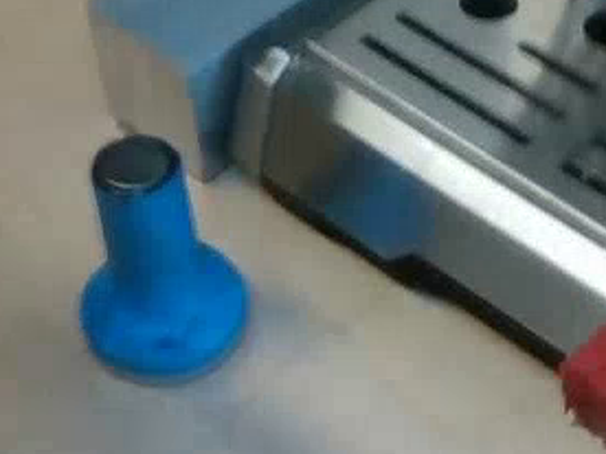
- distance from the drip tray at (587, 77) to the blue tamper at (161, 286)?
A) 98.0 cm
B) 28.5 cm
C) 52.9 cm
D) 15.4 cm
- D)
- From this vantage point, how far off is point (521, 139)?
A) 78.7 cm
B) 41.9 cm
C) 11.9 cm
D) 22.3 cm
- B)
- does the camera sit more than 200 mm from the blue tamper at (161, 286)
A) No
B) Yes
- B)
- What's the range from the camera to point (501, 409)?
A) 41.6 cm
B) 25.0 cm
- A)
